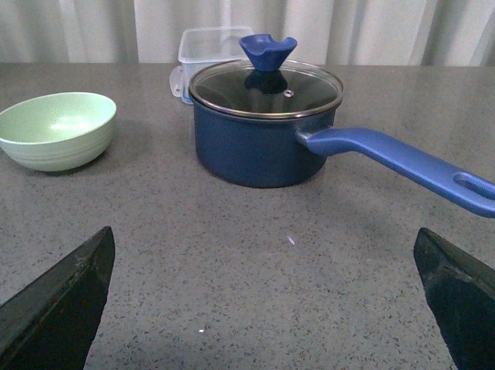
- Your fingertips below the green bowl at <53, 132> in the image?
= yes
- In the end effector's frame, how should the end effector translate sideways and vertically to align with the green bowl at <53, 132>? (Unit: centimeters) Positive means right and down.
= (-23.4, 14.0)
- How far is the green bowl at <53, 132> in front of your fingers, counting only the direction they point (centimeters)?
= 34.4
